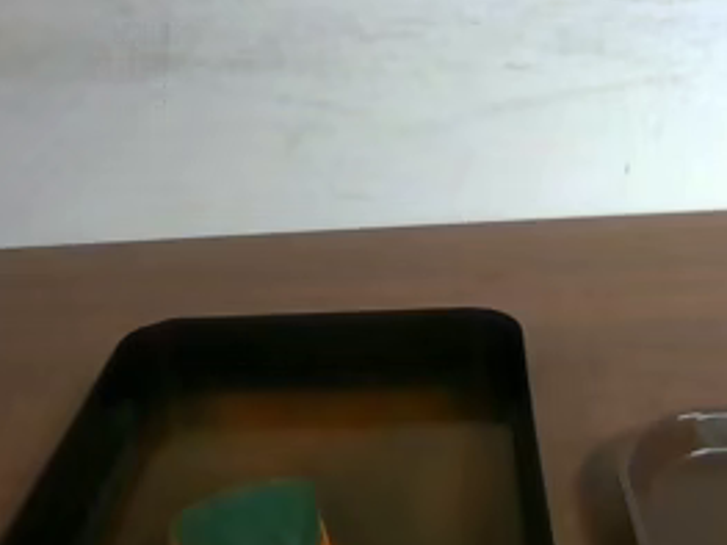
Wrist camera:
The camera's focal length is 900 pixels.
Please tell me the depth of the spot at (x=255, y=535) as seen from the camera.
About 12.3 in.

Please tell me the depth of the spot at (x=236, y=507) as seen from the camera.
About 12.8 in.

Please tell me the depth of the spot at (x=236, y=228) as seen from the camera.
About 25.0 in.

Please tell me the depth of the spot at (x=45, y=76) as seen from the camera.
About 23.5 in.

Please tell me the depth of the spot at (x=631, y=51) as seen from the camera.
About 22.4 in.

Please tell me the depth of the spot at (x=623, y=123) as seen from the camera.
About 23.2 in.

